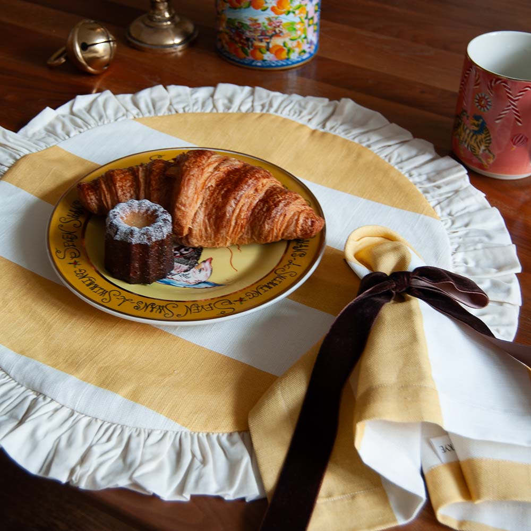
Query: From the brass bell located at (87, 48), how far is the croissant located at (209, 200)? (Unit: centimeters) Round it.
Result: 29 cm
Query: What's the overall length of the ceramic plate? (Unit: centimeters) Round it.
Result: 19 cm
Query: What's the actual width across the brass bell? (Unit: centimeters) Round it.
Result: 5 cm
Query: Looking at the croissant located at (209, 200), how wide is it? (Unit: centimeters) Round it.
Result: 7 cm
